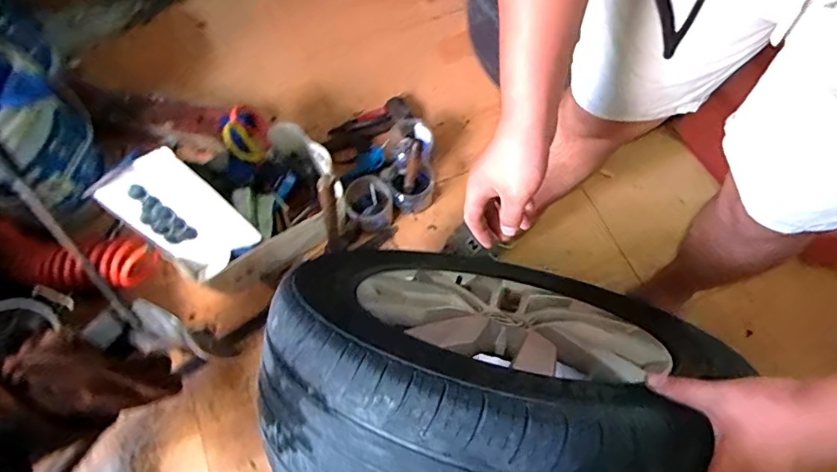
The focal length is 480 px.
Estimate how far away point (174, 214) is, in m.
0.89
